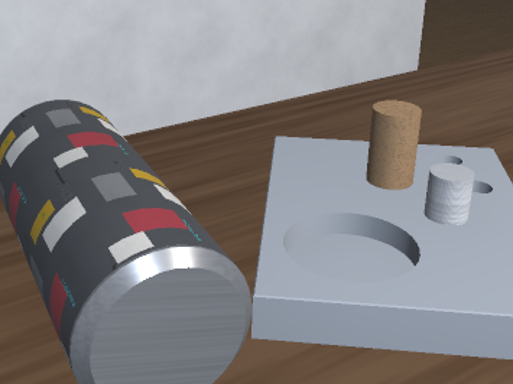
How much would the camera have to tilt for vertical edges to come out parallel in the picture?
27°
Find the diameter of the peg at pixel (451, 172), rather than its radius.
1.7 centimetres
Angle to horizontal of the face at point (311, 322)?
90°
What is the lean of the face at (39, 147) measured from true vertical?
59°
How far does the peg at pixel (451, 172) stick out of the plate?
1.9 centimetres
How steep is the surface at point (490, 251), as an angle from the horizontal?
0°
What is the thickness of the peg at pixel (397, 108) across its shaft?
2.0 centimetres
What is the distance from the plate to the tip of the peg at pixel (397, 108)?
3.3 centimetres
